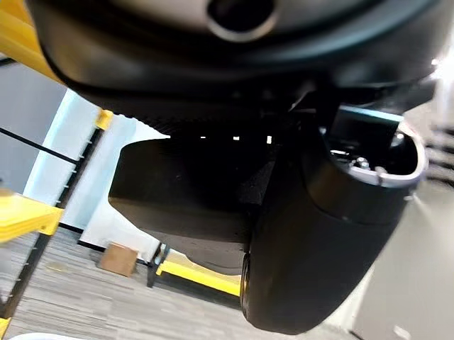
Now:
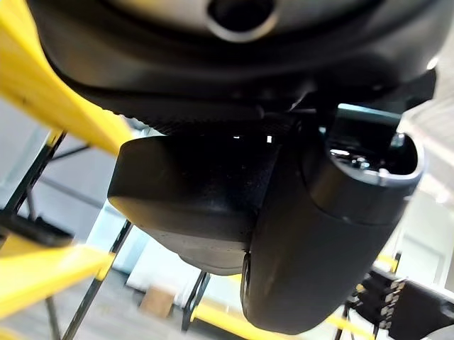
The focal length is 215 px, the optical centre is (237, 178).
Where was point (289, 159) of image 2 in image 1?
on the gripper
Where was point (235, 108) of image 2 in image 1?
on the gripper
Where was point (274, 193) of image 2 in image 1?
on the gripper
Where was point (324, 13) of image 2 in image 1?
on the gripper
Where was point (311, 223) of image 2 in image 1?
on the gripper
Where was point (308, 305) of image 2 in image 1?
on the gripper
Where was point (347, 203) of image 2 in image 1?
on the gripper
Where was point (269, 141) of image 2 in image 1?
moved
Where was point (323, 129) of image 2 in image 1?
on the gripper
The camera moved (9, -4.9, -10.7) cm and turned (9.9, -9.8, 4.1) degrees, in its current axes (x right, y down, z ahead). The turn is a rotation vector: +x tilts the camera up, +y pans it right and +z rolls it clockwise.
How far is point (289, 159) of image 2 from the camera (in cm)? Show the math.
In image 1: it moves with the camera, so can't triangulate
Depth ~ 6.6 cm
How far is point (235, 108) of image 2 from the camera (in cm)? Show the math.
In image 1: it moves with the camera, so can't triangulate
Depth ~ 5.8 cm
